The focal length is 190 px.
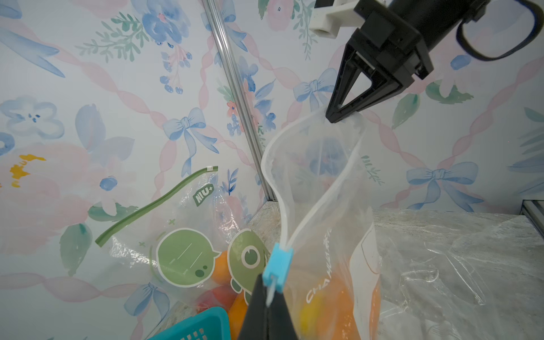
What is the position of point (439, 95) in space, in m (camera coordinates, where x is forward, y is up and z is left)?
(0.445, 0.171, -0.402)

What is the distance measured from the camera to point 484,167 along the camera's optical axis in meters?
0.461

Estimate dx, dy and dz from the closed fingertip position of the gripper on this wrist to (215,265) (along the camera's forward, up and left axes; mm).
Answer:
(268, -115, 101)

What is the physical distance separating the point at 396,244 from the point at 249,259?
35.1 cm

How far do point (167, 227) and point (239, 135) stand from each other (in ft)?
1.528

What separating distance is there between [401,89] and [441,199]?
51.6 cm

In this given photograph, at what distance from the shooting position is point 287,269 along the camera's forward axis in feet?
0.290

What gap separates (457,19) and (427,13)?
0.96 inches

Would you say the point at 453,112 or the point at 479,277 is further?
the point at 453,112

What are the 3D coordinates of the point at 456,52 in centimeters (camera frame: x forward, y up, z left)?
(40.1, 23.9, -39.8)

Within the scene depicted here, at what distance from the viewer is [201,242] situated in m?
0.380

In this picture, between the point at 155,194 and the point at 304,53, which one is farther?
the point at 304,53

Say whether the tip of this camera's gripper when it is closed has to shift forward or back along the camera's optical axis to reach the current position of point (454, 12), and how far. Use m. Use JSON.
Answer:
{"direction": "forward", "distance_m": 0.056}

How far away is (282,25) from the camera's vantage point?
0.559 metres

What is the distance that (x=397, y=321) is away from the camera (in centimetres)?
32.5

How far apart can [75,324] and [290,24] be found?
0.822m

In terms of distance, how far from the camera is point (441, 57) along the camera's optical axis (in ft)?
1.368

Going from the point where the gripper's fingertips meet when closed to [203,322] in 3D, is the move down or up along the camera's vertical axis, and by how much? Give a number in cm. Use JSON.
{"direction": "down", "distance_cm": 18.6}

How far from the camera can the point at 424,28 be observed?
160 millimetres

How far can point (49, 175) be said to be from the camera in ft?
1.144

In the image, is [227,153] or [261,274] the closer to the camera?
[261,274]

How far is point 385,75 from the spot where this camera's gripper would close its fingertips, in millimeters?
200

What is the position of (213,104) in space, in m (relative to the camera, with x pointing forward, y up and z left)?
(0.650, 0.220, 0.185)

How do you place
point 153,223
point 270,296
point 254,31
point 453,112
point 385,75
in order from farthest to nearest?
point 254,31 → point 453,112 → point 153,223 → point 385,75 → point 270,296

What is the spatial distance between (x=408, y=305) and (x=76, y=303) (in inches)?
24.58

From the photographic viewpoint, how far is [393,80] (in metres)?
0.184

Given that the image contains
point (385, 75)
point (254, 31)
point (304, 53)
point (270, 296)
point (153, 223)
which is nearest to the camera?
point (270, 296)
